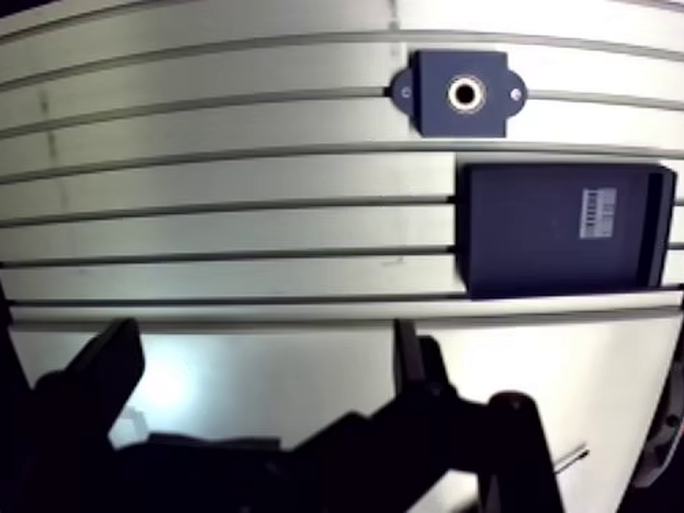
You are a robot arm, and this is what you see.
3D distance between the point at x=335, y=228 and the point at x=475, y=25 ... 22.6 cm.
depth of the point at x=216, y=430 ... 57.9 cm.
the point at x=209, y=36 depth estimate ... 42.2 cm.
